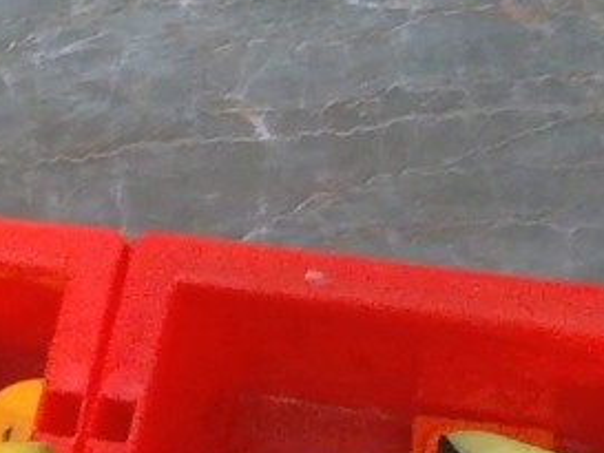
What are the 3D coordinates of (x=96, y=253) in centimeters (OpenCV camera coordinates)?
(-3.8, 0.5, 15.9)

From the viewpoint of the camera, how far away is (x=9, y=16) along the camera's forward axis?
28.4 cm

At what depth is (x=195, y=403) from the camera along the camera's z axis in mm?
178

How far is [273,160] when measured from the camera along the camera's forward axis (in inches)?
9.99

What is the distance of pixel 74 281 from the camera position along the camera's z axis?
0.515ft

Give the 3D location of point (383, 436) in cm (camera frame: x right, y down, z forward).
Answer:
(1.9, 5.0, 21.6)

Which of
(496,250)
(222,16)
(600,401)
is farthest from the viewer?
(222,16)

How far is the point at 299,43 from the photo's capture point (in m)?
0.270

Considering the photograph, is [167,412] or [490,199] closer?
[167,412]

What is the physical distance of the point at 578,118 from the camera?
0.252 meters

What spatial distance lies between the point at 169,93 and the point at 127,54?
0.022 metres

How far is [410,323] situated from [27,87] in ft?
0.558

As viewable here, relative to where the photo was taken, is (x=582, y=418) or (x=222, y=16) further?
(x=222, y=16)

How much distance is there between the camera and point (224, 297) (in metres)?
0.157

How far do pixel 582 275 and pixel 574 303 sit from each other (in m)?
0.088

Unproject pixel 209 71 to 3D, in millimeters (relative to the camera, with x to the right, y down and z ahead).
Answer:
(-29, -48, 268)

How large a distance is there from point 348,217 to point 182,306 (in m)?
0.095

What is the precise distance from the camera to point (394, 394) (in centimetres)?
19.9

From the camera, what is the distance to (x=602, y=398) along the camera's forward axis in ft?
0.566

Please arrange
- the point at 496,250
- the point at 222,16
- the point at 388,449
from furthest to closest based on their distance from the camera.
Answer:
the point at 222,16 > the point at 496,250 > the point at 388,449

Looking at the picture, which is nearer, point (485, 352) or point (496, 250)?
point (485, 352)

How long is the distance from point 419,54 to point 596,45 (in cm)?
5.1
